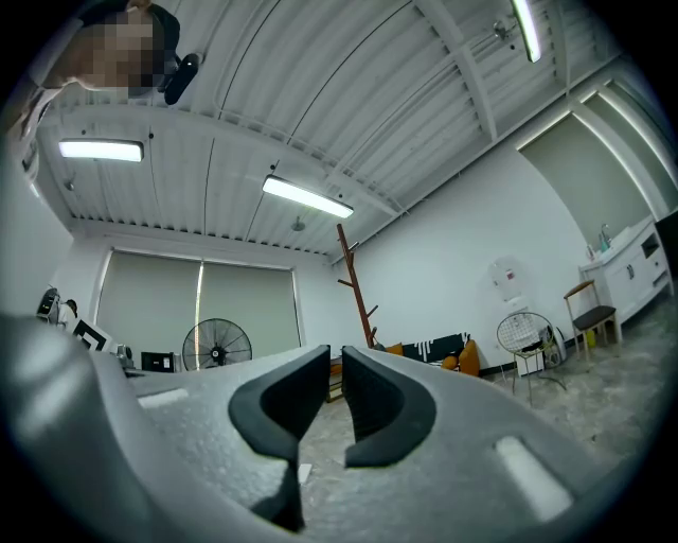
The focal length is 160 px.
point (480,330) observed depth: 5.0 ft.
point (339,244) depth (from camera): 11.3 ft.
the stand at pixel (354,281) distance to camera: 2.8 ft.
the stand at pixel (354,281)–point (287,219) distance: 6.5 ft.
